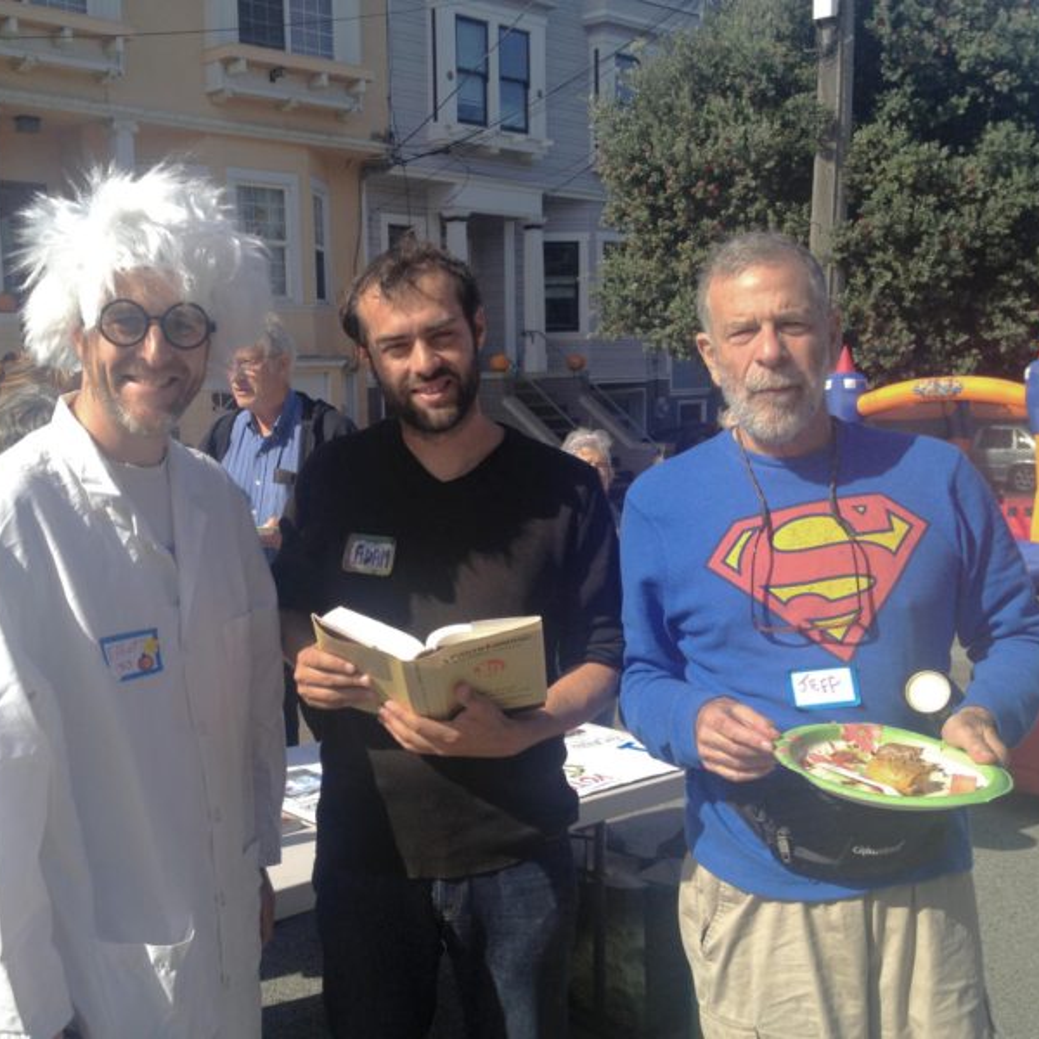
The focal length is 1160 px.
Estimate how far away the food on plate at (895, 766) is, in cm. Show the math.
Opposite edges: (866, 769), (933, 769)
Physical size ≈ 11.4 cm
Apparent size = 933 - 866 = 67 px
Distance from the camera = focal length · physical size / apparent size = 1160 · 11.4 / 67 = 197.4 cm
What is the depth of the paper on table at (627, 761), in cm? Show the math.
Opposite edges: (578, 795), (677, 769)
Physical size ≈ 35.4 cm
Apparent size = √((677 - 578)² + (795 - 769)²) = 102 px
Distance from the camera = focal length · physical size / apparent size = 1160 · 35.4 / 102 = 402.6 cm
